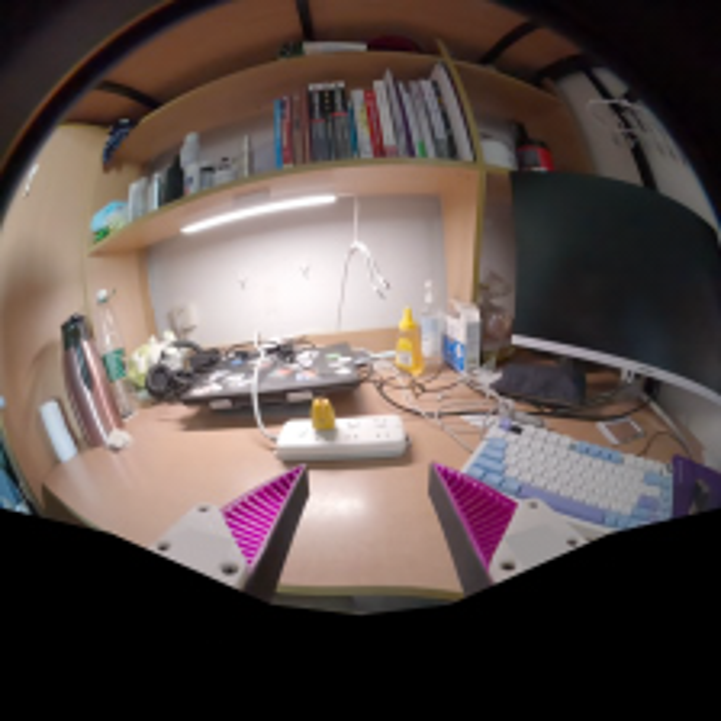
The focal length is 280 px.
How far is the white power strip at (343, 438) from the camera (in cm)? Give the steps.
Physical size ≈ 17.8 cm
Endpoints: (277, 442), (406, 436)
Apparent size = √((406 - 277)² + (442 - 436)²) = 129 px
Depth = focal length × physical size / apparent size = 280 × 17.8 / 129 = 38.6 cm
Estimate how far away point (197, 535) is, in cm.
7.1
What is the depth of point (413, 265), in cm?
87.5
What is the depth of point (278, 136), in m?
0.445
